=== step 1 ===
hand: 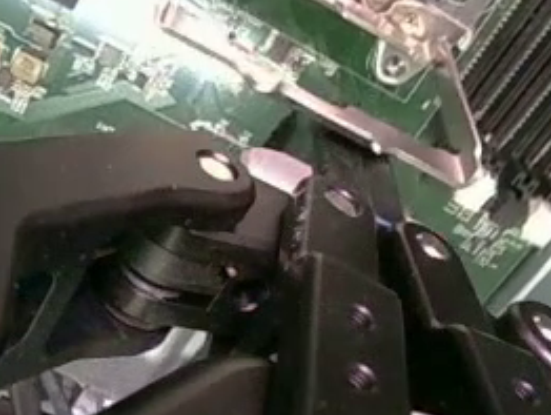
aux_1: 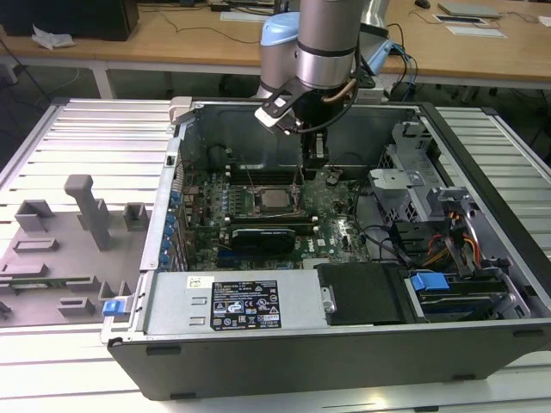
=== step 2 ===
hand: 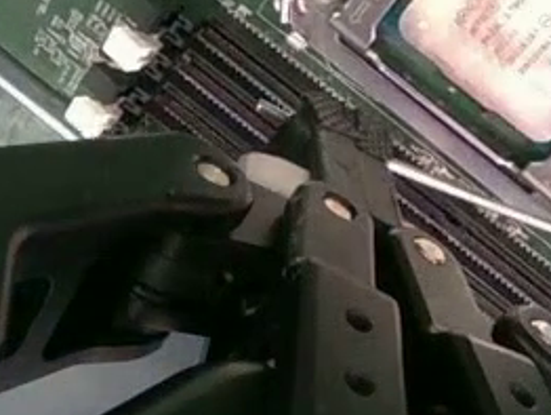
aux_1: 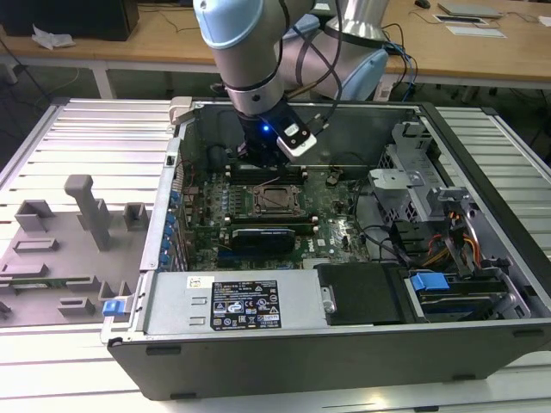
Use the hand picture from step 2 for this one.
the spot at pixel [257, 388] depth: 8.5 centimetres
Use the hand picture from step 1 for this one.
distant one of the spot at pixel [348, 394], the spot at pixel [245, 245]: the spot at pixel [245, 245]
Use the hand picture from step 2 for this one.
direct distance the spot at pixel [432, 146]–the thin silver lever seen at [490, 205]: 1.8 centimetres
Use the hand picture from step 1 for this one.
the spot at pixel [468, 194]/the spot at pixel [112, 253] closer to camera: the spot at pixel [112, 253]
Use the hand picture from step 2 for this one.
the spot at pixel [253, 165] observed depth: 12.9 centimetres
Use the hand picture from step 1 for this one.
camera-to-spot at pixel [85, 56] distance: 20.1 centimetres
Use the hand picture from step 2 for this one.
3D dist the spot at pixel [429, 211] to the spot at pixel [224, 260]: 8.2 centimetres
